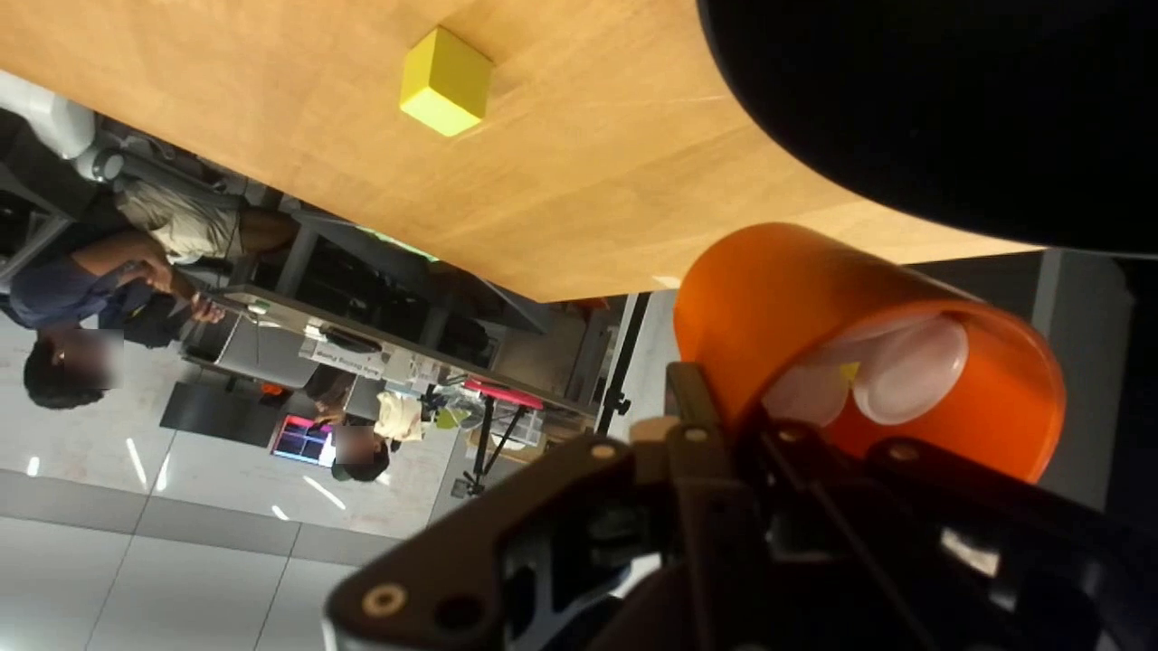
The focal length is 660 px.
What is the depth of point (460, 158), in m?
0.42
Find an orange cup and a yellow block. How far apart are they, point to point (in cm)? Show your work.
Orange cup: at (782, 287), depth ~ 15.3 cm
Yellow block: at (444, 69), depth ~ 28.6 cm
Difference across the image ~ 14.7 cm
Depth difference = 28.6 - 15.3 = 13.3 cm
Distance = sqrt(difference across the image**2 + depth difference**2) = sqrt(14.7**2 + 13.3**2) = 19.8 cm
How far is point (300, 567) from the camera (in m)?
4.76
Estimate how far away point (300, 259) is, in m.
2.16
